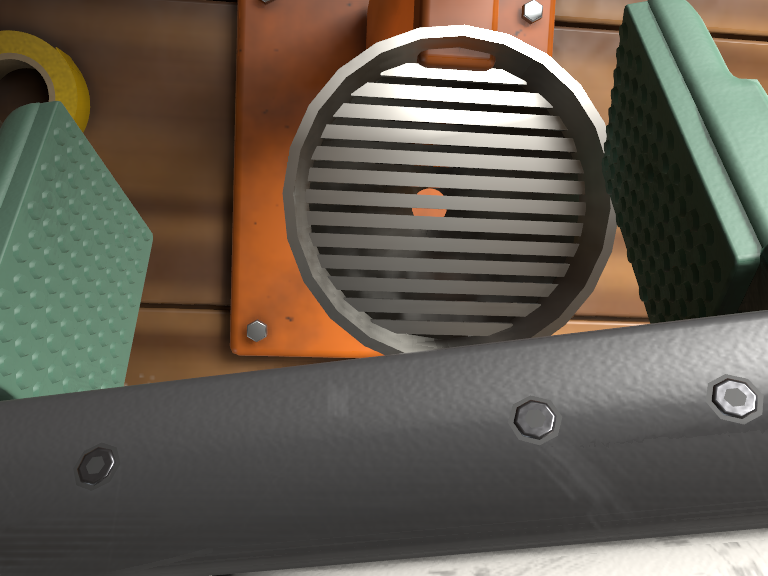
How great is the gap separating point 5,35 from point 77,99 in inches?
1.76

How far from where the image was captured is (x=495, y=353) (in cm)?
6.8

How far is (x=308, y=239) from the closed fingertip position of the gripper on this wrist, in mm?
79

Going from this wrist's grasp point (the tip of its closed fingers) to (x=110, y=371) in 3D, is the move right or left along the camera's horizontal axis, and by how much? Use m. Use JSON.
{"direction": "left", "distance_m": 0.043}

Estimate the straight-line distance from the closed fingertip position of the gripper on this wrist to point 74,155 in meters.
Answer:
0.05

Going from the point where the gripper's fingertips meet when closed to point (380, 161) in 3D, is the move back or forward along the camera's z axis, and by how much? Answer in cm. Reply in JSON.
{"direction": "forward", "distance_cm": 7.8}

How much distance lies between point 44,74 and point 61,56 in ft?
0.04

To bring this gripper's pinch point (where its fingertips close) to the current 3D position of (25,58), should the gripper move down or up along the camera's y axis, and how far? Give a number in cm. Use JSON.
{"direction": "up", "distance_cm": 8.5}

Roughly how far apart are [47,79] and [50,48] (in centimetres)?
1.5

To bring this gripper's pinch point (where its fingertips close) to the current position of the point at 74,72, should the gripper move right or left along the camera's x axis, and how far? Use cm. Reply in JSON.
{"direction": "left", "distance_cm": 15.0}

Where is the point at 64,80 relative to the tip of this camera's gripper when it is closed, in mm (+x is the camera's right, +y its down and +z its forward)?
(-153, -75, 211)

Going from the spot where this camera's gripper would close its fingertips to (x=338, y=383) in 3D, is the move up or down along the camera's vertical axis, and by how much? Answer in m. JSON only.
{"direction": "down", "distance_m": 0.038}

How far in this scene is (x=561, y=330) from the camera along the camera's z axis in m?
0.39

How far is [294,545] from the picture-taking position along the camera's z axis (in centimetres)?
6.0

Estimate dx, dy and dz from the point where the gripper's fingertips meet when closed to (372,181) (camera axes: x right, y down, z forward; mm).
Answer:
(3, -4, 79)

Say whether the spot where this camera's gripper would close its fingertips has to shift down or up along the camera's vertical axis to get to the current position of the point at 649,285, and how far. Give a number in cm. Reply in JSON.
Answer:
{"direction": "down", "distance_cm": 2.8}

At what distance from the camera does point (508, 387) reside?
65 mm

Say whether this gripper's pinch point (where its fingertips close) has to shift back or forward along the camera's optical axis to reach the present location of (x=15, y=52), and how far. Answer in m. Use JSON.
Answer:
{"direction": "forward", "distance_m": 0.207}

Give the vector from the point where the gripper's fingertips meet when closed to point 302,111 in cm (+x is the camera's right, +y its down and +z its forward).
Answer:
(-3.7, -6.4, 23.0)

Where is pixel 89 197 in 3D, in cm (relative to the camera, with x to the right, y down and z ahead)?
(-5.3, -1.6, 12.2)
